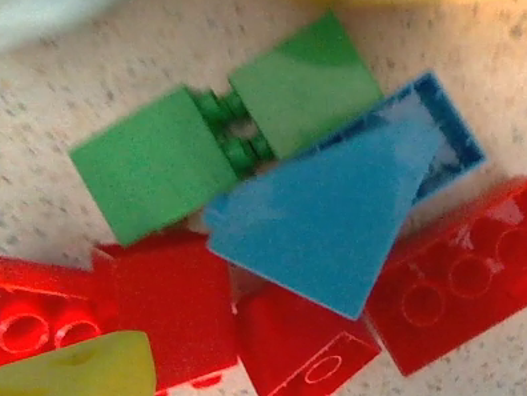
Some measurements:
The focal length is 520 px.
If this image were projected onto a thin translucent screen, which side of the red lego at pixel (505, 251) would the blue lego at pixel (314, 224) seem to be on, right or left, to someone standing beside the projector?
Answer:
Left
Turned a quarter turn clockwise, would the red lego at pixel (505, 251) sit above the blue lego at pixel (314, 224) in the picture?
Answer:
No
